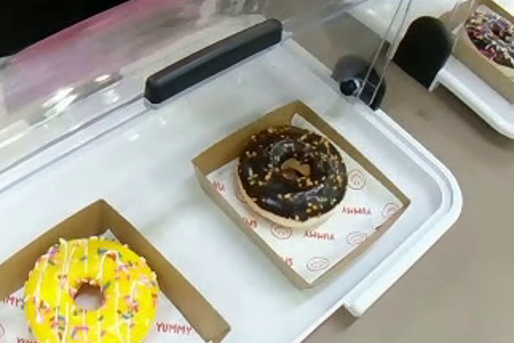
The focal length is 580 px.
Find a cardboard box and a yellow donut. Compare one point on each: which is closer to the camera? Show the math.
Cardboard box: pixel (227, 149), depth ≈ 48.6 cm
Yellow donut: pixel (72, 332), depth ≈ 37.7 cm
Compare the depths: 37.7 < 48.6
Closer to the camera: yellow donut
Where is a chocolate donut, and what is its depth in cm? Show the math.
Pixel: (291, 173)
Opposite edges: (238, 176), (345, 176)
Span in pixels = 345 - 238 = 107 px
Physical span ≈ 9.1 cm
Depth = focal length * physical span / span in pixels = 580 * 9.1 / 107 = 49.3 cm
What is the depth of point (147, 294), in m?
0.400
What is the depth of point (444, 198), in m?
0.492
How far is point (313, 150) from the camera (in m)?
0.490
